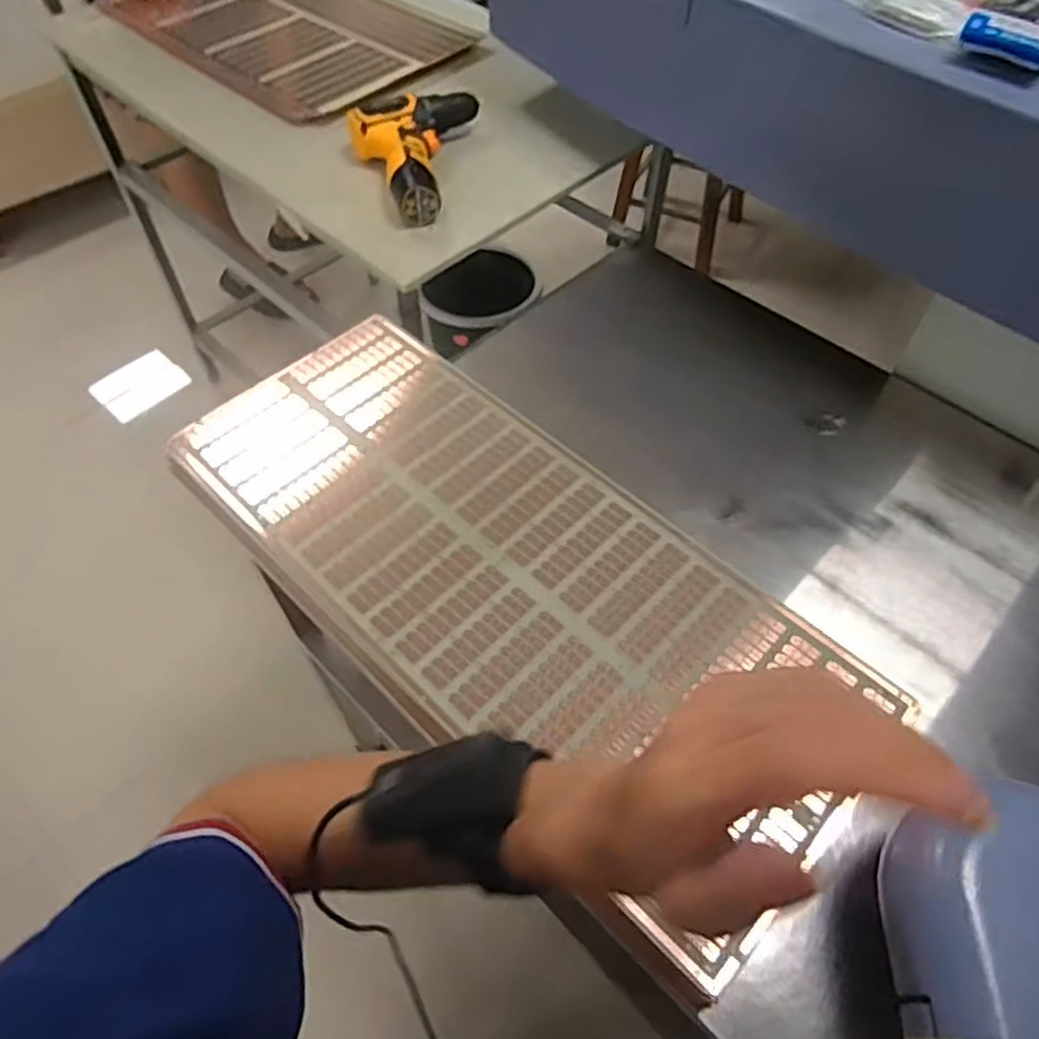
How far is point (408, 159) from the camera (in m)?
0.840
